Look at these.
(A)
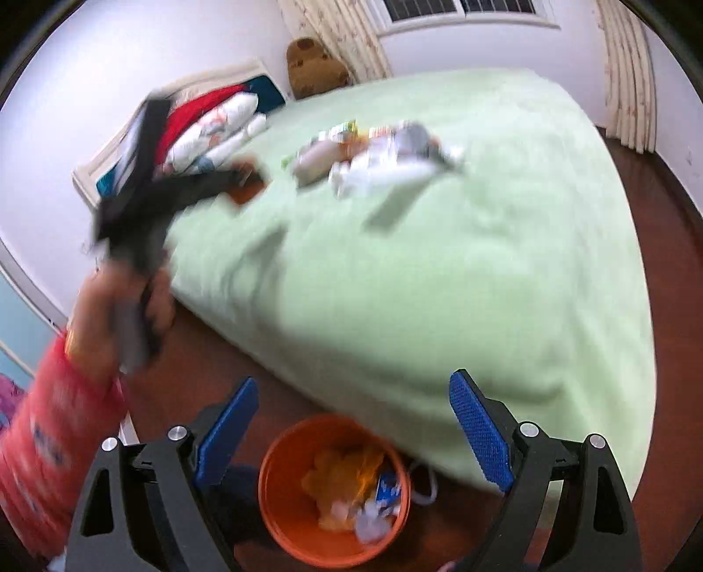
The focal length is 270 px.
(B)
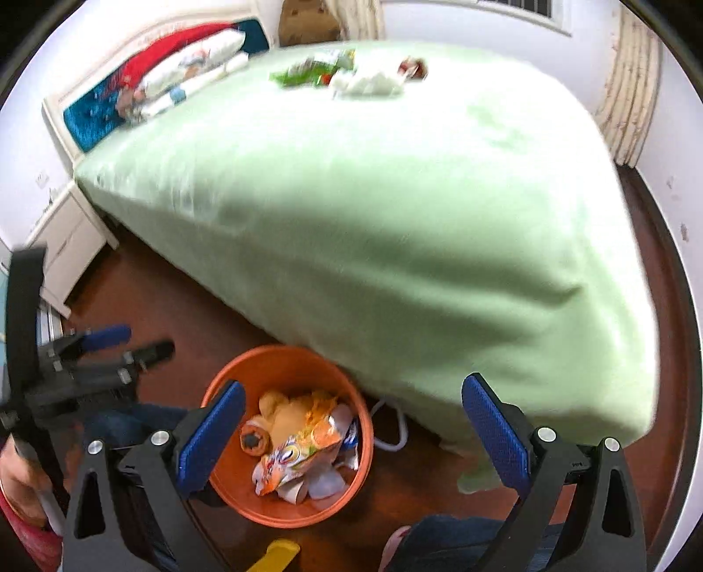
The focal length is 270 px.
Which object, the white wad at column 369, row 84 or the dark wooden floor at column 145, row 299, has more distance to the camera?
The dark wooden floor, it's more distant.
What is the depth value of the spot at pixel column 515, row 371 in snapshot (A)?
About 5.2 in from the camera.
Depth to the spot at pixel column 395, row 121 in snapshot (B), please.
Somewhere near 6.8 in.
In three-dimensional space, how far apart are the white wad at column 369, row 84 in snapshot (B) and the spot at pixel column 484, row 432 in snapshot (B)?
11.7 in
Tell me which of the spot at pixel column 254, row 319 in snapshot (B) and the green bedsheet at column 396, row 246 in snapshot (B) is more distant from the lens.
The spot at pixel column 254, row 319 in snapshot (B), I'd say.
